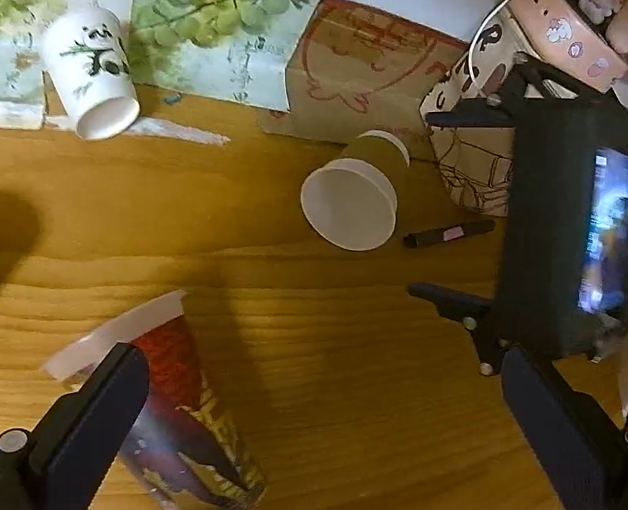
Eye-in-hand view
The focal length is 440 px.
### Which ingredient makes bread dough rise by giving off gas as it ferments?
Yeast

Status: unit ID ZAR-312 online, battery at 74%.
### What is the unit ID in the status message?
The unit ID is ZAR-312.

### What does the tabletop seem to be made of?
Wood

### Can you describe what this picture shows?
A wooden table seen from above with several paper cups, a dark marker pen, some drawings along the back edge, and black gripper parts in view.

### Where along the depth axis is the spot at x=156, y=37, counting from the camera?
around 13.2 in

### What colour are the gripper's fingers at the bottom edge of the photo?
Black

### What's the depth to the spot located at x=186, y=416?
around 7.2 in

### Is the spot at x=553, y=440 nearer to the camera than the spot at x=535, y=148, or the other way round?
the spot at x=553, y=440

